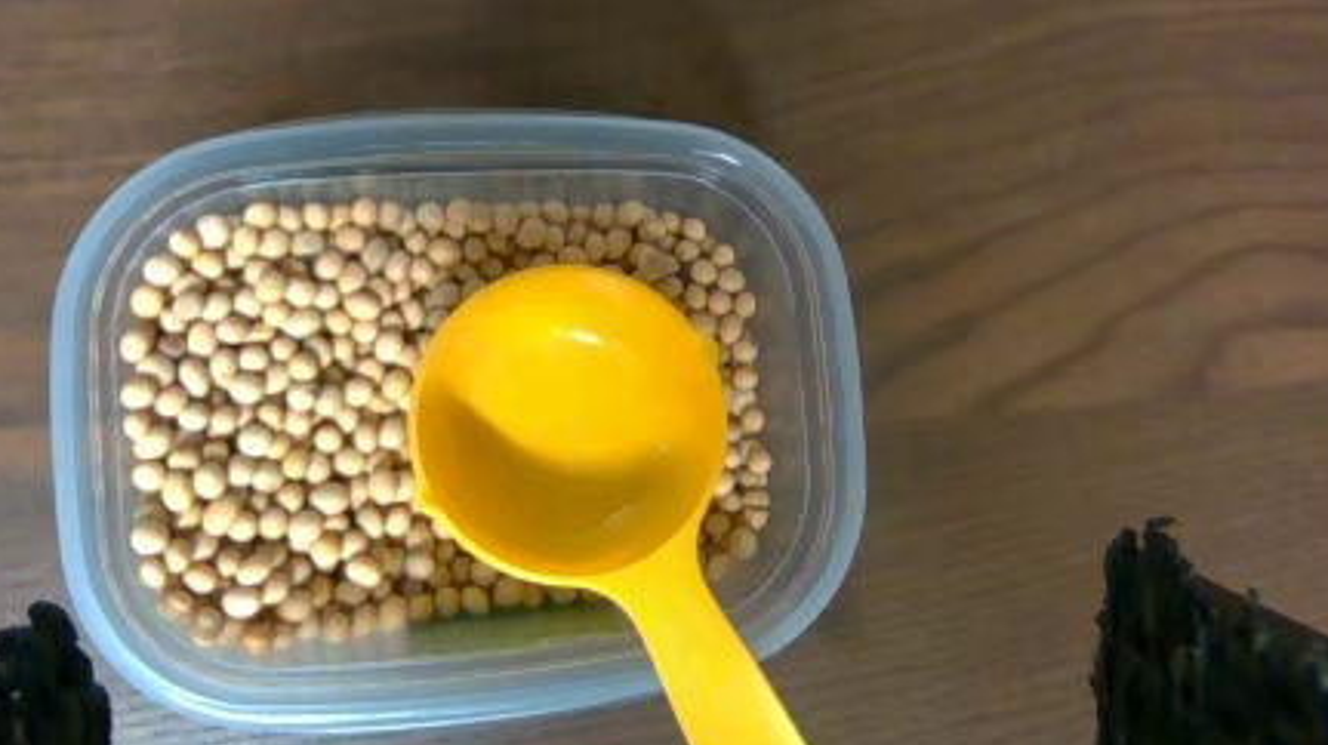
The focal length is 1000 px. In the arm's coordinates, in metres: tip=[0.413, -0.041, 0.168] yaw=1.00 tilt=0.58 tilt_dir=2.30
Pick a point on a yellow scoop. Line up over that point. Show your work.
Yellow scoop: at (571, 420)
Where the gripper would land: (471, 567)
Offset right in the image ≈ 0.022 m
Offset up in the image ≈ 0.029 m
Image right, in the arm's axes = (cos(yaw), sin(yaw)) = (cos(1.00), sin(1.00)) = (0.540, 0.841)
Image up, in the arm's axes = (-sin(yaw), cos(yaw)) = (-0.841, 0.540)
Move = offset right × image right + offset up × image up = 0.022 × (0.540, 0.841) + 0.029 × (-0.841, 0.540) = (-0.013, 0.034) m
Target = tip + move = (0.413, -0.041) + (-0.013, 0.034) = (0.400, -0.007) m
Distance to move = √((-0.013)² + 0.034²) = 0.036 m
Lined up already (within 0.02 m)? 0.036 ≥ 0.02, so no
